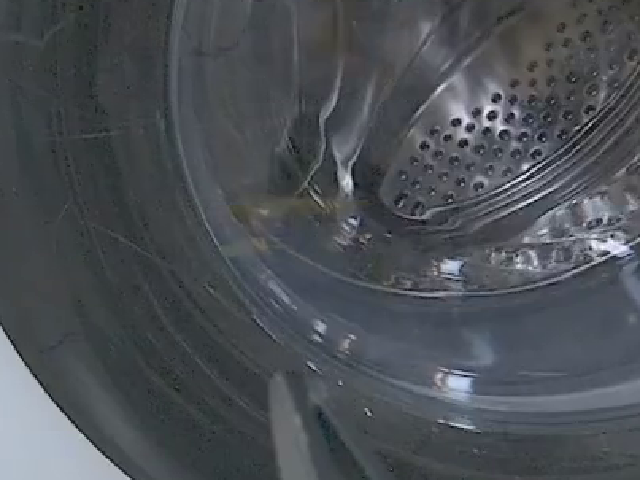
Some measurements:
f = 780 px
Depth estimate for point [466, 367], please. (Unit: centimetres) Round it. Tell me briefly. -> The camera sees point [466, 367] at a depth of 42 centimetres.
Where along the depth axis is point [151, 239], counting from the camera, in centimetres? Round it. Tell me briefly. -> Measured from the camera, point [151, 239] is 36 centimetres away.
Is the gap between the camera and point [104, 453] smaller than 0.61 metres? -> yes
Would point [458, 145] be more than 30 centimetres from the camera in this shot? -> yes
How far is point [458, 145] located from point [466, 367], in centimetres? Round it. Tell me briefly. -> In the real scene, point [458, 145] and point [466, 367] are separated by 11 centimetres, point to point.
